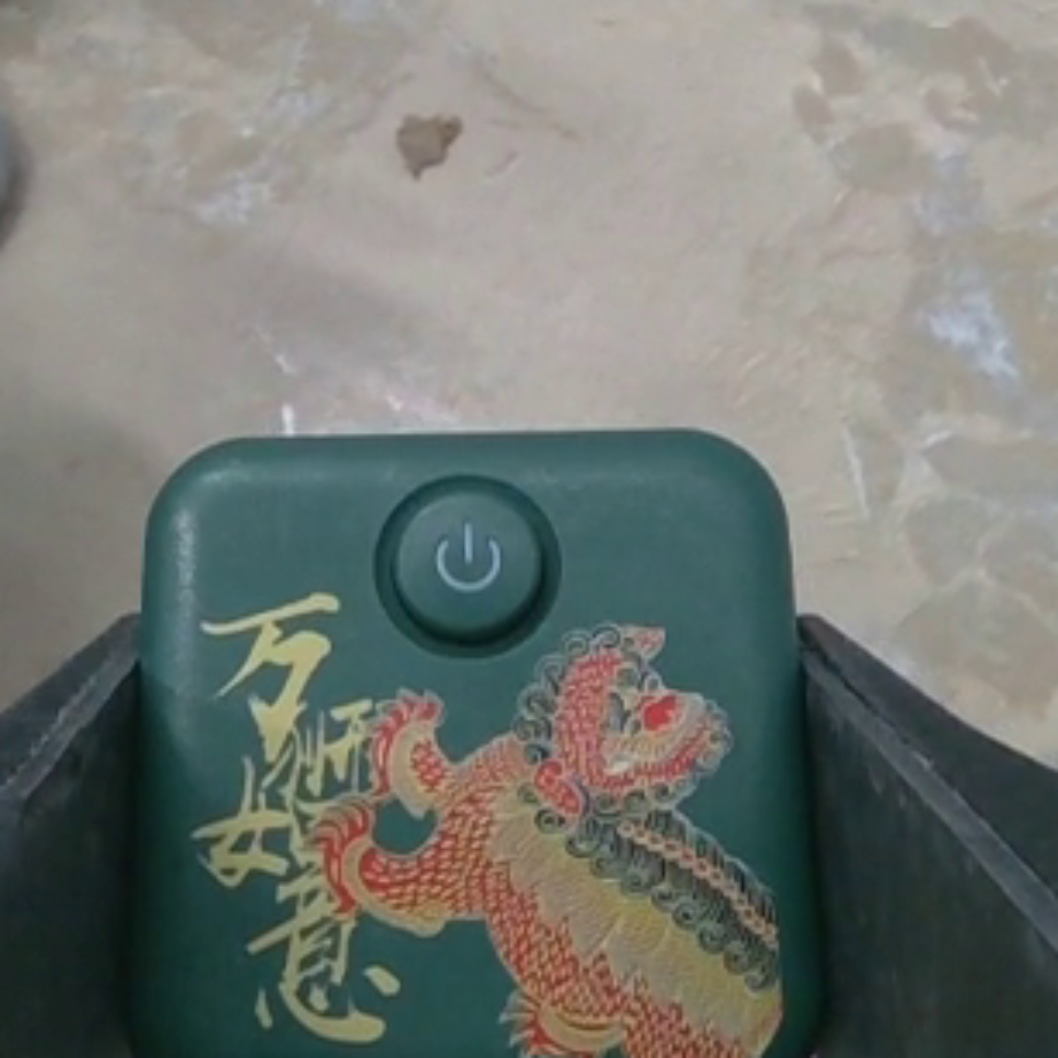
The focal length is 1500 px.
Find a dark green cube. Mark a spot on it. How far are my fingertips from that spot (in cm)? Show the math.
Where the fingertips would meet: pixel (480, 659), depth: about 14.8 cm
Dark green cube: pixel (477, 870), depth: about 11.8 cm
Ahead = object depth - fingertip depth = 11.8 - 14.8 = -3.0 cm
Right of the fingertips: about 0.0 cm
Down from the fingertips: about 1.2 cm
Straight-line distance = sqrt(ahead^2 + right^2 + down^2) = sqrt((-3.0)^2 + 0.0^2 + 1.2^2) = 3.2 cm
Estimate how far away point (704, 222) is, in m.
0.32
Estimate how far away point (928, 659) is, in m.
0.27
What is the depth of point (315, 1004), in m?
0.12
